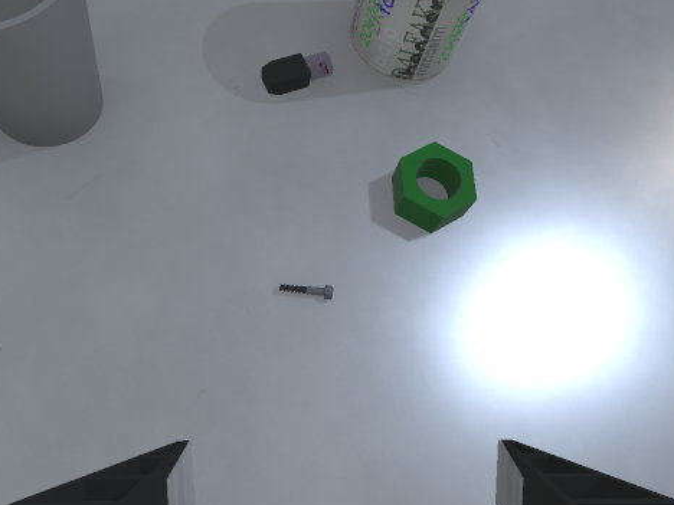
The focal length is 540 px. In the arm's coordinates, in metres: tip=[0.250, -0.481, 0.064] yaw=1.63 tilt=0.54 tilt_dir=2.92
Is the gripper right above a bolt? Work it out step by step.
Bolt: pixel (310, 289)
Spot straight below the gripper: (305, 470)
Error right in the image ≈ 0.000 m
Error up in the image ≈ 0.082 m
Image right, in the arm's axes = (cos(yaw), sin(yaw)) = (cos(1.63), sin(1.63)) = (-0.059, 0.998)
Image up, in the arm's axes = (-sin(yaw), cos(yaw)) = (-0.998, -0.059)
Move = error right × image right + error up × image up = 0.000 × (-0.059, 0.998) + 0.082 × (-0.998, -0.059) = (-0.082, -0.005) m
New position = tip + move = (0.250, -0.481) + (-0.082, -0.005) = (0.168, -0.486) m
Length of the move = √((-0.082)² + (-0.005)²) = 0.082 m
Lined up (within 0.02 m)? 0.082 ≥ 0.02, so no
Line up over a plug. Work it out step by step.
Plug: pixel (295, 72)
Spot straight below the gripper: (305, 470)
Error right in the image ≈ -0.011 m
Error up in the image ≈ 0.202 m
Image right, in the arm's axes = (cos(yaw), sin(yaw)) = (cos(1.63), sin(1.63)) = (-0.059, 0.998)
Image up, in the arm's axes = (-sin(yaw), cos(yaw)) = (-0.998, -0.059)
Move = error right × image right + error up × image up = -0.011 × (-0.059, 0.998) + 0.202 × (-0.998, -0.059) = (-0.201, -0.023) m
New position = tip + move = (0.250, -0.481) + (-0.201, -0.023) = (0.049, -0.504) m
Length of the move = √((-0.201)² + (-0.023)²) = 0.202 m
Already lined up (within 0.02 m)? 0.202 ≥ 0.02, so no
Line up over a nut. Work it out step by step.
Nut: pixel (441, 171)
Spot straight below the gripper: (305, 470)
Error right in the image ≈ 0.069 m
Error up in the image ≈ 0.150 m
Image right, in the arm's axes = (cos(yaw), sin(yaw)) = (cos(1.63), sin(1.63)) = (-0.059, 0.998)
Image up, in the arm's axes = (-sin(yaw), cos(yaw)) = (-0.998, -0.059)
Move = error right × image right + error up × image up = 0.069 × (-0.059, 0.998) + 0.150 × (-0.998, -0.059) = (-0.154, 0.060) m
New position = tip + move = (0.250, -0.481) + (-0.154, 0.060) = (0.096, -0.421) m
Length of the move = √((-0.154)² + 0.060²) = 0.165 m
Already lined up (within 0.02 m)? 0.165 ≥ 0.02, so no
